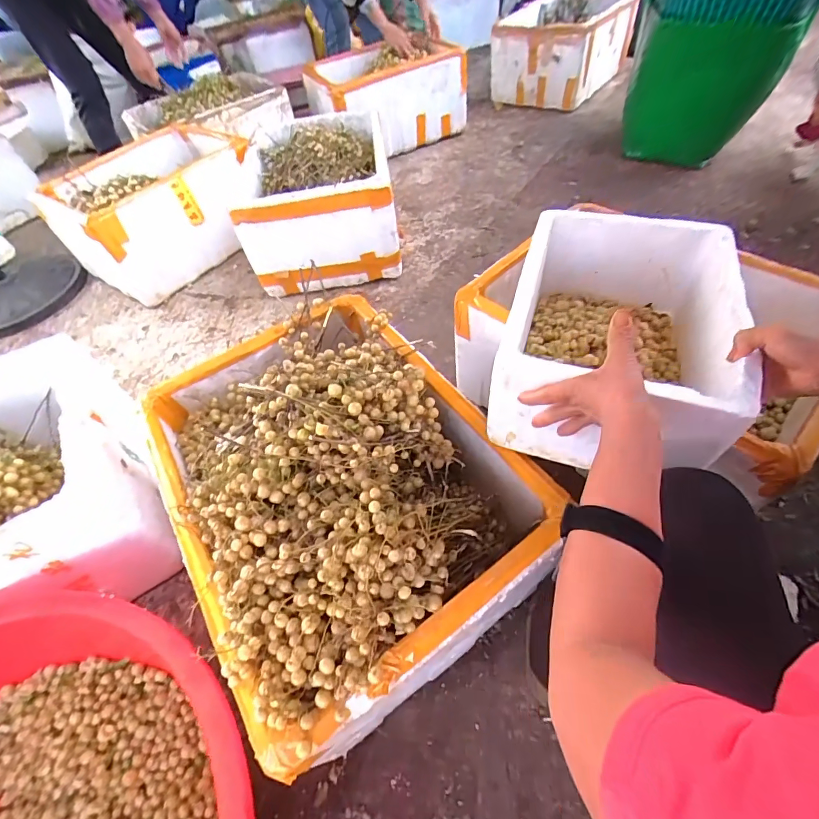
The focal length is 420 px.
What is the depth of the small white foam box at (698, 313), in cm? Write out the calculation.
Endpoints: (492, 368), (762, 368)
Actual size ≈ 36.4 cm
Size in the image = 762 - 492 = 270 px
Distance = focal length · actual size / size in the image = 420 · 36.4 / 270 = 56.6 cm
